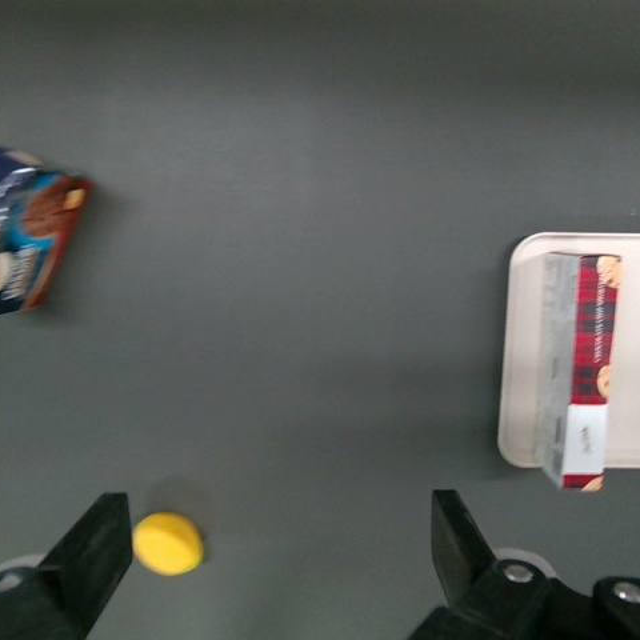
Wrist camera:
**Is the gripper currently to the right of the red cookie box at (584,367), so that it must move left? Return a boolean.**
False

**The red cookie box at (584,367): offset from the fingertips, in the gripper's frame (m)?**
0.264 meters right, then 0.037 meters down, then 0.309 meters forward

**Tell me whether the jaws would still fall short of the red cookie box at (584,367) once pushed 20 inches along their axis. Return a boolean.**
False

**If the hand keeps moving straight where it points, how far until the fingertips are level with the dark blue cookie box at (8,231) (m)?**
0.341 meters

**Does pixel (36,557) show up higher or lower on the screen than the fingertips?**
Lower

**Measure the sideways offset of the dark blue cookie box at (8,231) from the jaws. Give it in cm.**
27.4 centimeters left

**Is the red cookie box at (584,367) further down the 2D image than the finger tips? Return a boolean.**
False

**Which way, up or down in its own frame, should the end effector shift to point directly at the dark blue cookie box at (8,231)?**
Up

